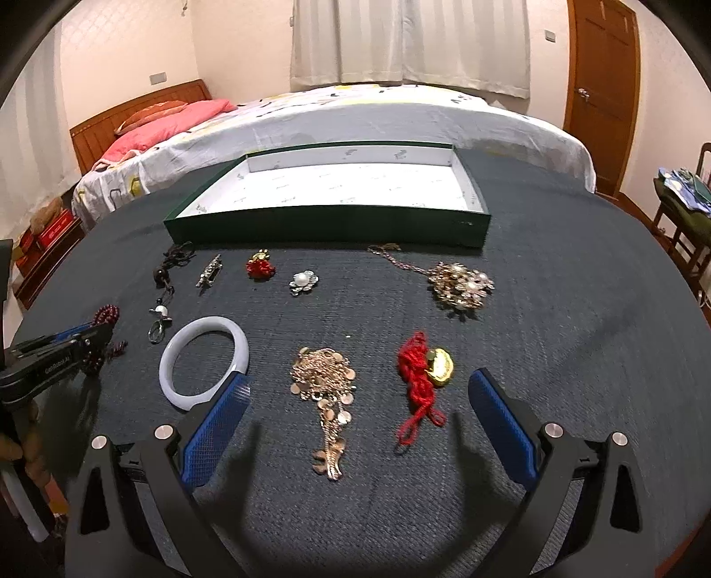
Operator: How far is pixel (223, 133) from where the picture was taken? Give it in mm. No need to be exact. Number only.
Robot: 565
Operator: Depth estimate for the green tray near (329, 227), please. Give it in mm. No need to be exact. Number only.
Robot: 220
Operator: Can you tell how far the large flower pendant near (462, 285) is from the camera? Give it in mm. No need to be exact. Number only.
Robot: 171
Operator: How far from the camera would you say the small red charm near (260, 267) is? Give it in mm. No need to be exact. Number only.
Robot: 201
